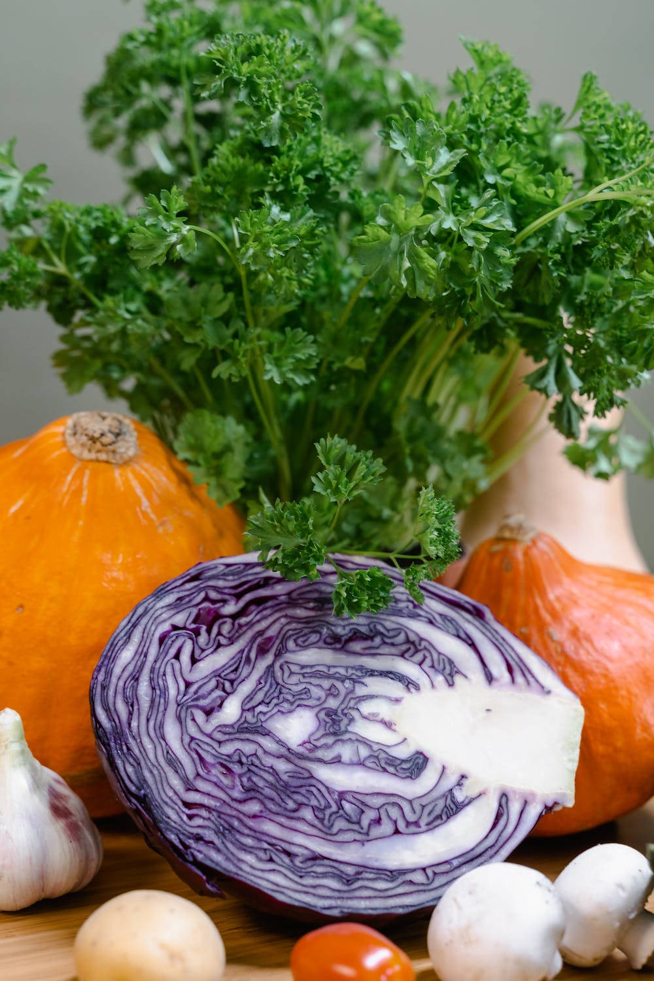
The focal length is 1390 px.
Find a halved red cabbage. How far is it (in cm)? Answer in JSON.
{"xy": [326, 739], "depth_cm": 47.4}
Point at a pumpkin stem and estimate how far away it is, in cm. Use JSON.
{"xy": [101, 437], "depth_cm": 55.4}
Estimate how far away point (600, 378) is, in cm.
52.9
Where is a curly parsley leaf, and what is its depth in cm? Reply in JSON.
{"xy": [215, 452], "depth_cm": 56.1}
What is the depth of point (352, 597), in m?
0.489
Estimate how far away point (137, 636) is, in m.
0.487
